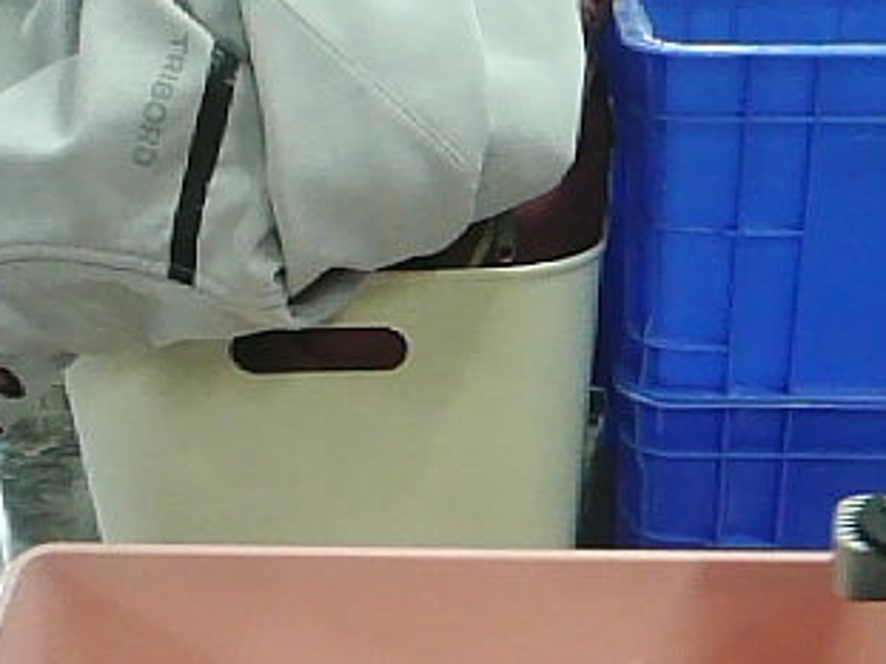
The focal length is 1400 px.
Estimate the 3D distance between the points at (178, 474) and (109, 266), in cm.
15.3
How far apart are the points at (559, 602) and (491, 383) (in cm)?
13.4
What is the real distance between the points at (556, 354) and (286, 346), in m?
0.121
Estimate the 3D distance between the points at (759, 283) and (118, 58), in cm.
28.4
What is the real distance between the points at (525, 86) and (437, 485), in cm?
19.7
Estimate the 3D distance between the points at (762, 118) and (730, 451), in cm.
15.6
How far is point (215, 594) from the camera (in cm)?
52.3
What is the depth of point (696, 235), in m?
0.615
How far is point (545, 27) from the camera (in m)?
0.551
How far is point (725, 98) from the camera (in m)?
0.588
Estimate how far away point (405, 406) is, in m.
0.630
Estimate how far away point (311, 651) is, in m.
0.542
